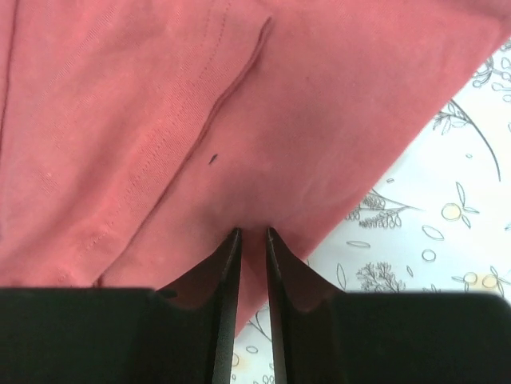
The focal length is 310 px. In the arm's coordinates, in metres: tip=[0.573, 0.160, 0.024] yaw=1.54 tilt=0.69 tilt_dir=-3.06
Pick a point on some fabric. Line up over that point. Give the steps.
Fabric: at (168, 124)
Going straight down, the gripper lands at: (252, 236)
Error right in the image ≈ -0.033 m
Error up in the image ≈ 0.051 m
Image right, in the arm's axes = (cos(yaw), sin(yaw)) = (cos(1.54), sin(1.54)) = (0.031, 1.000)
Image up, in the arm's axes = (-sin(yaw), cos(yaw)) = (-1.000, 0.031)
Move = error right × image right + error up × image up = -0.033 × (0.031, 1.000) + 0.051 × (-1.000, 0.031) = (-0.052, -0.031) m
Target = tip + move = (0.573, 0.160) + (-0.052, -0.031) = (0.521, 0.129) m
Distance to move = √((-0.052)² + (-0.031)²) = 0.061 m
Already lined up (within 0.02 m)? 0.061 ≥ 0.02, so no
